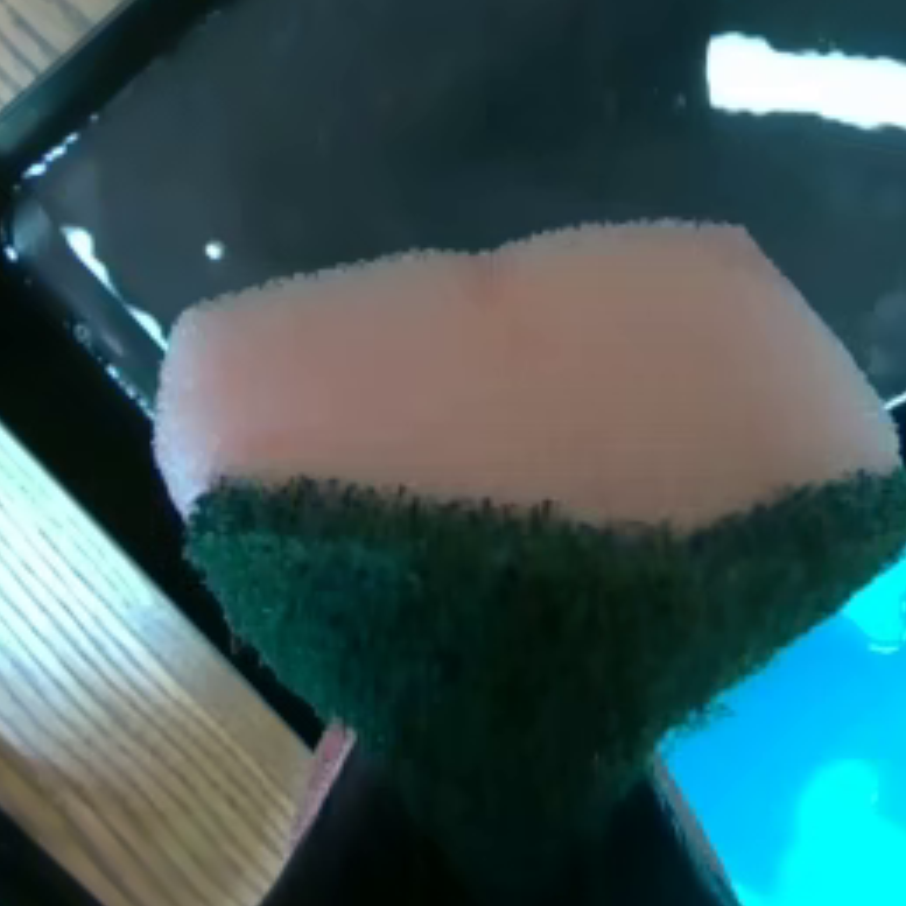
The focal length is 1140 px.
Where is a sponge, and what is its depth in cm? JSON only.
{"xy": [536, 477], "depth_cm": 6.9}
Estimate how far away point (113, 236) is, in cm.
27.7
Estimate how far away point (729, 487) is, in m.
0.070
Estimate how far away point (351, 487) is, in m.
0.068
